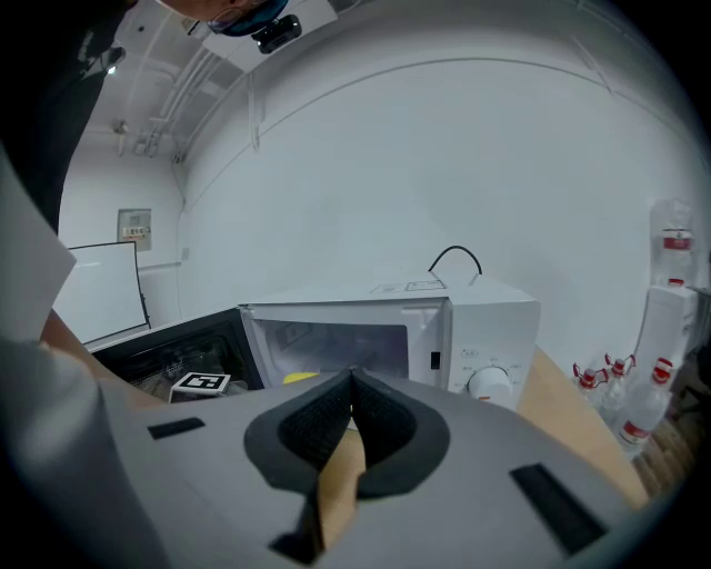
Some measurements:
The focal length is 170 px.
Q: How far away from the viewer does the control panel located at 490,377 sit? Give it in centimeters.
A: 10.7 cm.
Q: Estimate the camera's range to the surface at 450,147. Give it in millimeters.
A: 520 mm.
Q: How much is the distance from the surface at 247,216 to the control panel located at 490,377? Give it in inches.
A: 52.7 in.
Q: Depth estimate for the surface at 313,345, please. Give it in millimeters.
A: 458 mm.
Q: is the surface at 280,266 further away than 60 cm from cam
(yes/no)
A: Yes.
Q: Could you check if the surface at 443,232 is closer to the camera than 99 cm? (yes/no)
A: Yes.
